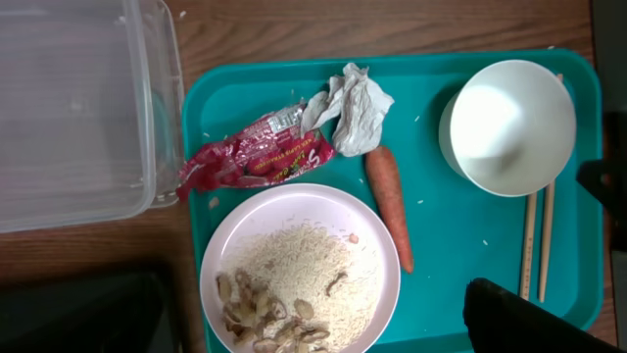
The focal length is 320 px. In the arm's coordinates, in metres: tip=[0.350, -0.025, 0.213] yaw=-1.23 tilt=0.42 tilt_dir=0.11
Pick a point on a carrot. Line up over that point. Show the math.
Carrot: pixel (382, 168)
Spot straight below the gripper: (291, 203)
Offset right in the picture ≈ 0.082 m
Offset up in the picture ≈ 0.034 m
Picture right, in the arm's axes = (cos(yaw), sin(yaw)) = (cos(-1.23), sin(-1.23)) = (0.334, -0.942)
Picture up, in the arm's axes = (-sin(yaw), cos(yaw)) = (0.942, 0.334)
Move = offset right × picture right + offset up × picture up = 0.082 × (0.334, -0.942) + 0.034 × (0.942, 0.334) = (0.059, -0.066) m
Target = tip + move = (0.350, -0.025) + (0.059, -0.066) = (0.409, -0.091) m
Length of the move = √(0.059² + (-0.066)²) = 0.089 m
Lined up already (within 0.02 m)? 0.089 ≥ 0.02, so no
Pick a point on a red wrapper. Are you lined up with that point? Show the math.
Red wrapper: pixel (265, 156)
Spot straight below the gripper: (291, 203)
Offset right in the picture ≈ -0.024 m
Offset up in the picture ≈ 0.044 m
Picture right, in the arm's axes = (cos(yaw), sin(yaw)) = (cos(-1.23), sin(-1.23)) = (0.334, -0.942)
Picture up, in the arm's axes = (-sin(yaw), cos(yaw)) = (0.942, 0.334)
Move = offset right × picture right + offset up × picture up = -0.024 × (0.334, -0.942) + 0.044 × (0.942, 0.334) = (0.033, 0.037) m
Target = tip + move = (0.350, -0.025) + (0.033, 0.037) = (0.383, 0.012) m
Length of the move = √(0.033² + 0.037²) = 0.050 m
Lined up (within 0.02 m)? 0.050 ≥ 0.02, so no
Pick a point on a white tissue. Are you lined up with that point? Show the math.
White tissue: pixel (356, 99)
Spot straight below the gripper: (291, 203)
Offset right in the picture ≈ 0.050 m
Offset up in the picture ≈ 0.090 m
Picture right, in the arm's axes = (cos(yaw), sin(yaw)) = (cos(-1.23), sin(-1.23)) = (0.334, -0.942)
Picture up, in the arm's axes = (-sin(yaw), cos(yaw)) = (0.942, 0.334)
Move = offset right × picture right + offset up × picture up = 0.050 × (0.334, -0.942) + 0.090 × (0.942, 0.334) = (0.101, -0.017) m
Target = tip + move = (0.350, -0.025) + (0.101, -0.017) = (0.451, -0.042) m
Length of the move = √(0.101² + (-0.017)²) = 0.102 m
Lined up (within 0.02 m)? 0.102 ≥ 0.02, so no
